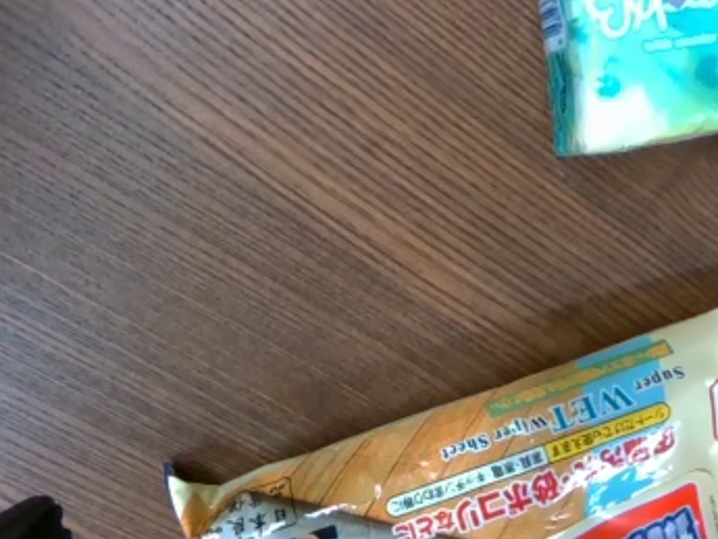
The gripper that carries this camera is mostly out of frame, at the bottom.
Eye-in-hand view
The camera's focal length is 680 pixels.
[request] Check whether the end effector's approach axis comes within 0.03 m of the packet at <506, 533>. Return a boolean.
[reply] false
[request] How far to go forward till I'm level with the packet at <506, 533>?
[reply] 0.065 m
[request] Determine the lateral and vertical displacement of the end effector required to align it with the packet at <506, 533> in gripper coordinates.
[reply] right: 0.027 m, down: 0.066 m
